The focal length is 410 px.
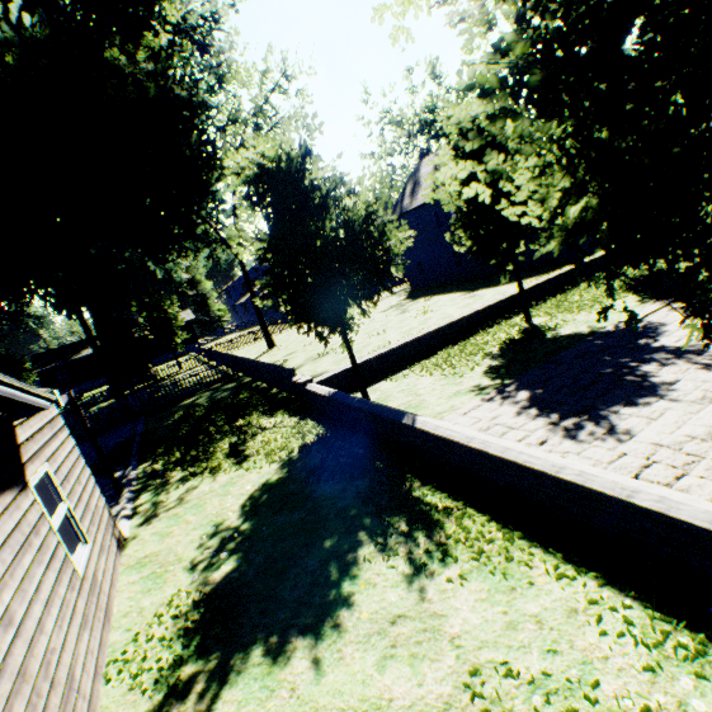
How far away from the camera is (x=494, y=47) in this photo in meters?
3.24

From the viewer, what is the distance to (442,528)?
5.78 meters

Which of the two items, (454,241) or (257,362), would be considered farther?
(257,362)

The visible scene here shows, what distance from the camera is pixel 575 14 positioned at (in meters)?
3.78

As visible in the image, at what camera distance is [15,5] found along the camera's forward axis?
1871 cm

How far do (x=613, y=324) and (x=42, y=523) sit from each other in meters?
13.7

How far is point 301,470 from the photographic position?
908 centimetres

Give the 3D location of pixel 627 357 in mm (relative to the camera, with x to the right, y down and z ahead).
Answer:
(6132, 40, 9485)

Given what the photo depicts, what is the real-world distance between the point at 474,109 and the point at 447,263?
108ft

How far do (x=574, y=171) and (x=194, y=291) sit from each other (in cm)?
7170

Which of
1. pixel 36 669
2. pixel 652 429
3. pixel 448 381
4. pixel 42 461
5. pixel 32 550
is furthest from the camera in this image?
pixel 448 381

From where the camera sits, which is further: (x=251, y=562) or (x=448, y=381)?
(x=448, y=381)

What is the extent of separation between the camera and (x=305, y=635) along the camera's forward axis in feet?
15.5

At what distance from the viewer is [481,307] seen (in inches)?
644

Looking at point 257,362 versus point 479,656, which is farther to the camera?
point 257,362

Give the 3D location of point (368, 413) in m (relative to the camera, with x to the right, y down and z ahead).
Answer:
(0.28, 1.32, 9.32)

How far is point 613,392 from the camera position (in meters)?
8.10

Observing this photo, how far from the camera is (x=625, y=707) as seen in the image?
10.5ft

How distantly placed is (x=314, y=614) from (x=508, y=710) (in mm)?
2425

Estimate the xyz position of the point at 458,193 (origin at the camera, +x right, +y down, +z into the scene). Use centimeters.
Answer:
(339, -539, 1386)

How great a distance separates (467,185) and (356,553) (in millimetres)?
12368

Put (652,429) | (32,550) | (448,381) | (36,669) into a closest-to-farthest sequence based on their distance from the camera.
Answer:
(36,669)
(32,550)
(652,429)
(448,381)

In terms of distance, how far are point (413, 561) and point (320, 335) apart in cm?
731
